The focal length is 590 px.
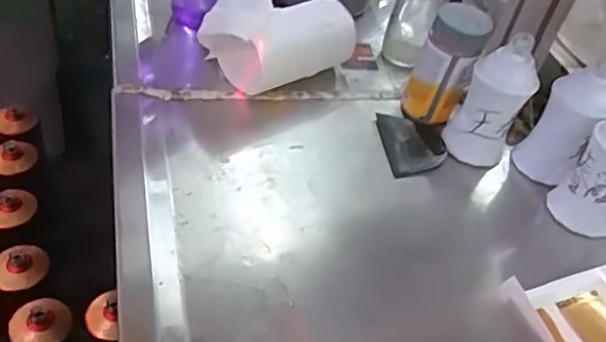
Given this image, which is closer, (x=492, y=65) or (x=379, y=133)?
(x=492, y=65)

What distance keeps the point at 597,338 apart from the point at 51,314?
69.4cm

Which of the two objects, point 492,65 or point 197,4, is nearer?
point 492,65

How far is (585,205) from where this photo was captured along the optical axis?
51.3 centimetres

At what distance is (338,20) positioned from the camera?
602 millimetres

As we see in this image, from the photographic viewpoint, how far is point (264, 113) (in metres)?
0.577

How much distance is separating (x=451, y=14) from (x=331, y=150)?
0.522 ft

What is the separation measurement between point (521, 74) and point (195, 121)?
11.49 inches

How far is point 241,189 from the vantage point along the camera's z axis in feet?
1.588

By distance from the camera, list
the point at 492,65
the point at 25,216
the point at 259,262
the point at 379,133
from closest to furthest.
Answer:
the point at 259,262 → the point at 492,65 → the point at 379,133 → the point at 25,216

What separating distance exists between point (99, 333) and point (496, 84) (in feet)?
2.037

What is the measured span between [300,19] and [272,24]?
0.118ft

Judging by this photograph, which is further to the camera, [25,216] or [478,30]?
[25,216]

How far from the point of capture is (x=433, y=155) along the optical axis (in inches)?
21.59

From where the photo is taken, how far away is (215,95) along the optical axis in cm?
57.2

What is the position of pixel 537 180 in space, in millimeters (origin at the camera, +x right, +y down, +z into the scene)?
(214, 9, 552)

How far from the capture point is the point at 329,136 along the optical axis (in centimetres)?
56.0

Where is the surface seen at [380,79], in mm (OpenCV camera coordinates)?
(84, -99, 651)

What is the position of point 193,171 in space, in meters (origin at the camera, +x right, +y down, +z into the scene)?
(-0.093, 0.001, 0.495)

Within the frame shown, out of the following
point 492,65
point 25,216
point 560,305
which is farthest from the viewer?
point 25,216

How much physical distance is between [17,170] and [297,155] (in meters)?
0.686

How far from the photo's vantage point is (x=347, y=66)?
0.662 m

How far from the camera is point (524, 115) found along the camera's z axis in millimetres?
629
